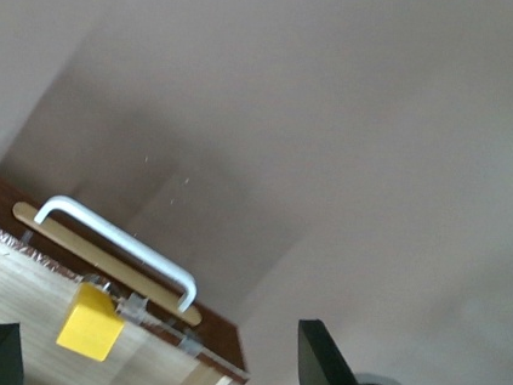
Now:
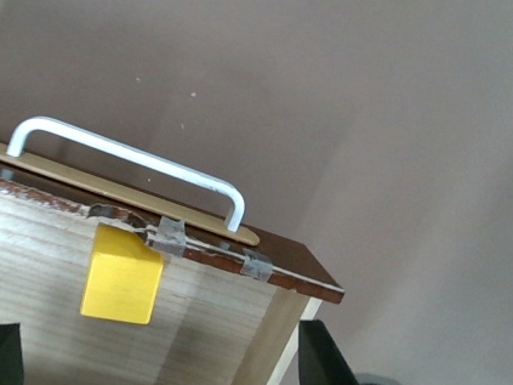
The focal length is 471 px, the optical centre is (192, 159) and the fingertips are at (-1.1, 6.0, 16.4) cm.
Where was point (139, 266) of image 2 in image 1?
[107, 321]
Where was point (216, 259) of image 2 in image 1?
[162, 333]
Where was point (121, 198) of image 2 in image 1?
[107, 270]
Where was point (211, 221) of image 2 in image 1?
[169, 299]
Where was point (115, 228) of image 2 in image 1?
[97, 289]
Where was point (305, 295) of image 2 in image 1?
[220, 373]
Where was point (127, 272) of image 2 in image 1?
[97, 323]
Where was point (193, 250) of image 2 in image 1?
[147, 324]
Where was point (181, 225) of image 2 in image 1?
[144, 302]
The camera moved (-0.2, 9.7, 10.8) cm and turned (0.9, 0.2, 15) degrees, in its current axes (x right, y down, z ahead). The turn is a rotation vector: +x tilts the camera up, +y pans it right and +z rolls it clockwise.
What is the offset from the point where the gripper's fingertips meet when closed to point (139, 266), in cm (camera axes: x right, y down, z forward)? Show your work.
Same point in image 1: (107, 321)
Lens distortion: small
Corrected for the turn = (107, 321) rotated by (-0.9, -0.2, -15) degrees = (151, 346)
Parallax in y = 346 - 266 = 80 px
Pixels from centre = 346 - 159 = 187 px
Depth = (focal length * move down - pixels from centre * move ahead) / parallax = (471 * 9.7 - 187 * 10.8) / 80 = (4568.7 - 2019.6) / 80 = 2549.1 / 80 = 31.9 cm
Right of the camera = (x - centre x) * depth / focal length = (139 - 192) * 31.9 / 471 = -3.6 cm
Down from the camera = (y - centre y) * depth / focal length = (266 - 159) * 31.9 / 471 = 7.2 cm
Offset = (right, down, depth) - fingertips = (-3.6, 7.2, 31.9) - (-1.1, 6.0, 16.4) = (-2.5, 1.2, 15.5) cm
Is that point where the fingertips would close? no
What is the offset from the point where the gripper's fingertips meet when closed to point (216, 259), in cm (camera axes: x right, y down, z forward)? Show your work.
Same point in image 1: (162, 333)
Lens distortion: small
Corrected for the turn = (162, 333) rotated by (-0.9, -0.2, -15) degrees = (207, 343)
Parallax in y = 343 - 259 = 84 px
Pixels from centre = 343 - 159 = 184 px
Depth = (focal length * move down - pixels from centre * move ahead) / parallax = (471 * 9.7 - 184 * 10.8) / 84 = (4568.7 - 1987.2) / 84 = 2581.5 / 84 = 30.7 cm
Right of the camera = (x - centre x) * depth / focal length = (216 - 192) * 30.7 / 471 = 1.6 cm
Down from the camera = (y - centre y) * depth / focal length = (259 - 159) * 30.7 / 471 = 6.5 cm
Offset = (right, down, depth) - fingertips = (1.6, 6.5, 30.7) - (-1.1, 6.0, 16.4) = (2.7, 0.5, 14.3) cm
Is that point where the fingertips would close? no
